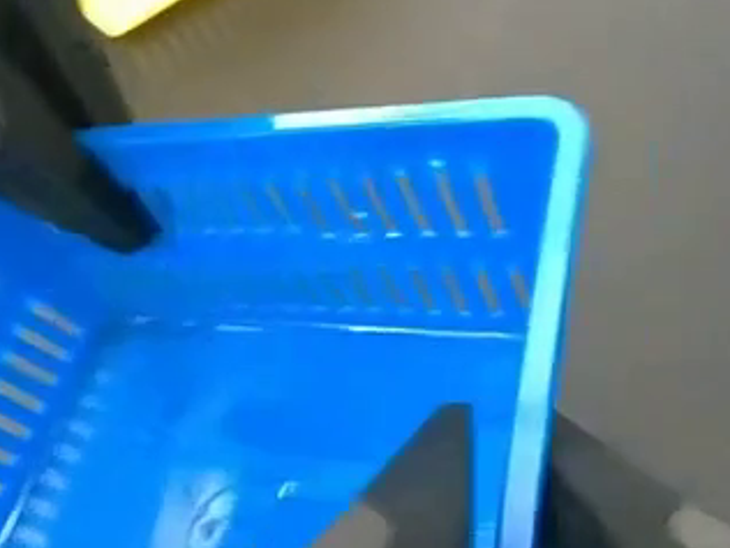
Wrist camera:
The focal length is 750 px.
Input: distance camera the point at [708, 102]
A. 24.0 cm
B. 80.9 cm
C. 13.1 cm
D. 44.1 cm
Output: A. 24.0 cm
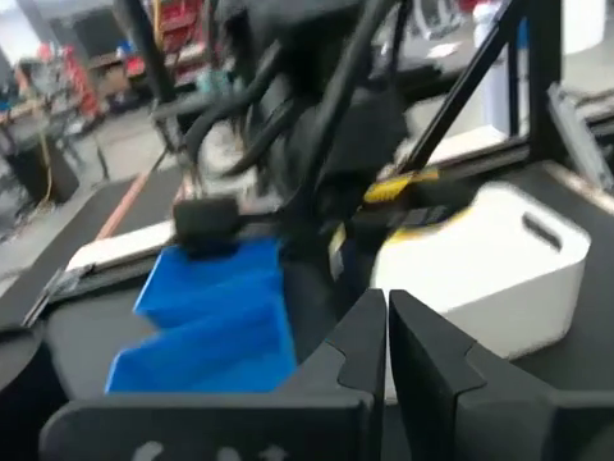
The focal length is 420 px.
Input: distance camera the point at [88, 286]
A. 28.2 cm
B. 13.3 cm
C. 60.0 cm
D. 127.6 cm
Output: C. 60.0 cm
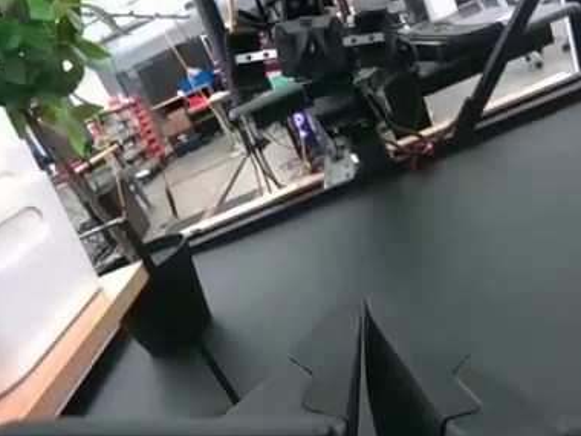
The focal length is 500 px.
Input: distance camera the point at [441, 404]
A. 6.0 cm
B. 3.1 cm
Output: A. 6.0 cm
